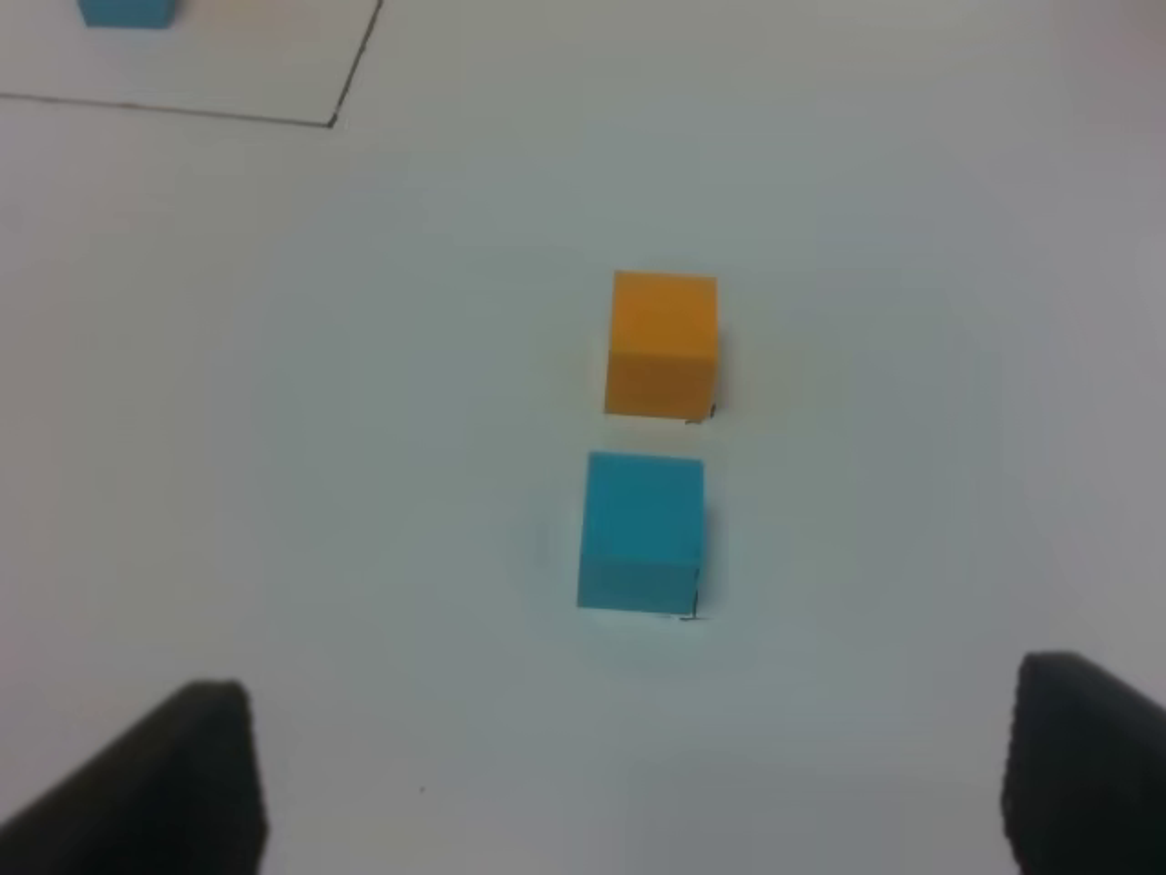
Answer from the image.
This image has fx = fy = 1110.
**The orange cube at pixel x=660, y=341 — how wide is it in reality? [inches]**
Around 1.6in across.

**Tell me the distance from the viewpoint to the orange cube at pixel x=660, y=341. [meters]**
The camera is 0.411m from the orange cube at pixel x=660, y=341.

